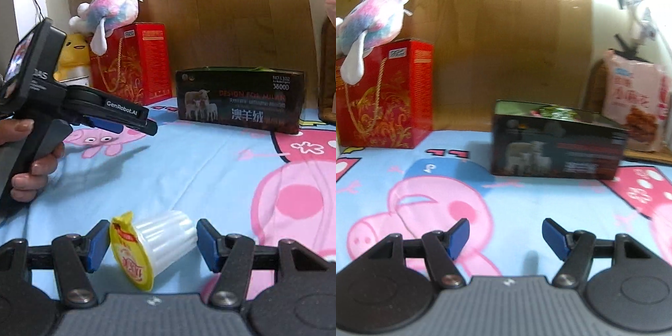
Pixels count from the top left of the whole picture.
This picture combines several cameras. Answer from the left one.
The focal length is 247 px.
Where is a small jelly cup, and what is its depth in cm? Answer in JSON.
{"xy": [158, 248], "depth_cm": 11.3}
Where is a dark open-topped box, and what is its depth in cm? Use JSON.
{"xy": [241, 97], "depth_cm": 32.7}
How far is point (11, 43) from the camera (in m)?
0.778
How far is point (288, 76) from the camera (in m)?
0.271
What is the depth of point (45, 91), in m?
0.186
